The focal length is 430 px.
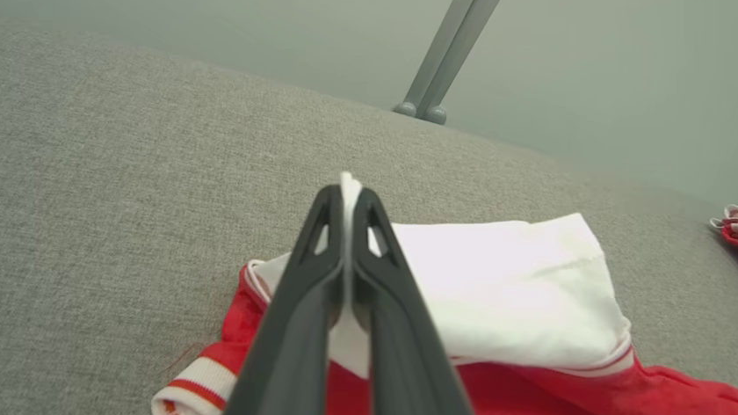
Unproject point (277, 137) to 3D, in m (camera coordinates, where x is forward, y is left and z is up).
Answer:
(0.283, 0.061, 0.047)

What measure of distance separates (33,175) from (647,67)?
2.926 feet

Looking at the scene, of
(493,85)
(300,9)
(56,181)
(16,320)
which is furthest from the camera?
(493,85)

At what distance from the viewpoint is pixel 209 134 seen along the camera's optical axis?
0.259 metres

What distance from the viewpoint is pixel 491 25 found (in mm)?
674

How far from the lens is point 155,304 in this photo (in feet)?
0.557

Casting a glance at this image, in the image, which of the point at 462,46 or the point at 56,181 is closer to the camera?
the point at 56,181

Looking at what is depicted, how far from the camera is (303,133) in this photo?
0.978 ft

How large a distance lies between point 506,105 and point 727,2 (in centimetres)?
37.9

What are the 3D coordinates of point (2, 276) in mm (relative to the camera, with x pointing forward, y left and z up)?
(152, 140, -27)

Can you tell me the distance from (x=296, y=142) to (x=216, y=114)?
0.185 ft

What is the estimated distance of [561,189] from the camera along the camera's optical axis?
1.251 ft

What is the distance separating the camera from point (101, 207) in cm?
19.0

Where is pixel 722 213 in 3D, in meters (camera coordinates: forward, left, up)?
(0.504, -0.397, -0.006)

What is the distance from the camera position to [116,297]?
16.5cm

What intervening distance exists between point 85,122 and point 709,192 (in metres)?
1.209

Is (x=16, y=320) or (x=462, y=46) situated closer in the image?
(x=16, y=320)

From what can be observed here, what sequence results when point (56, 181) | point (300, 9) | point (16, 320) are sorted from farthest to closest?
point (300, 9)
point (56, 181)
point (16, 320)

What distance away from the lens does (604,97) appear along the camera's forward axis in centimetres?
79.3

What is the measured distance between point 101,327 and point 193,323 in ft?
0.110

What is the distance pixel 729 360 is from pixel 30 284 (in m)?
0.394

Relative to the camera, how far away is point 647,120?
2.765ft
